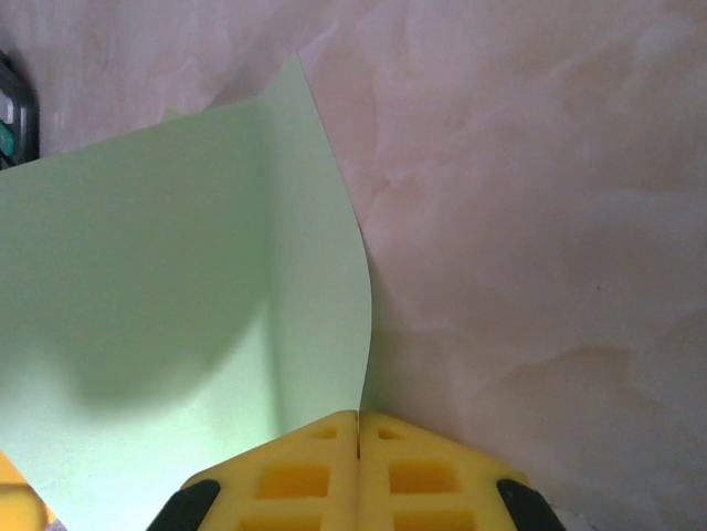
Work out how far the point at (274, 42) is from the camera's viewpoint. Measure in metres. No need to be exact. 0.10
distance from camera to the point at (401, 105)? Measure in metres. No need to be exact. 0.08
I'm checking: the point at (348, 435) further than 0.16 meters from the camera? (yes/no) No
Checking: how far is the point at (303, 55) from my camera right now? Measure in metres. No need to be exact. 0.10
